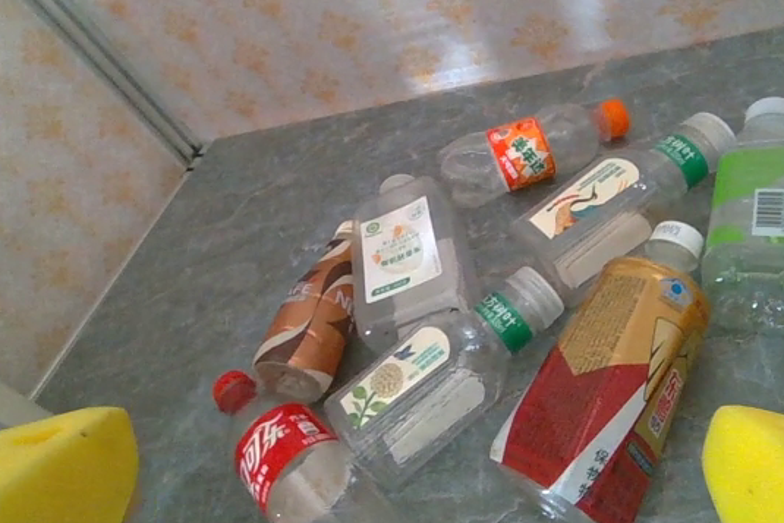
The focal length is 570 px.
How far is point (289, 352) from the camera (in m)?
0.40
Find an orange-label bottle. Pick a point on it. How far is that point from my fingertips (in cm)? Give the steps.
Where the fingertips would meet: at (419, 433), depth ~ 9.3 cm
Orange-label bottle: at (518, 142), depth ~ 45.5 cm
Ahead = object depth - fingertip depth = 45.5 - 9.3 = 36.2 cm
Right of the fingertips ~ 7.9 cm
Down from the fingertips ~ -9.5 cm
Distance = sqrt(ahead**2 + right**2 + down**2) = sqrt(36.2**2 + 7.9**2 + (-9.5)**2) = 38.3 cm
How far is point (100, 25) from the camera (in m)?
0.75
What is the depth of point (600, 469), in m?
0.26
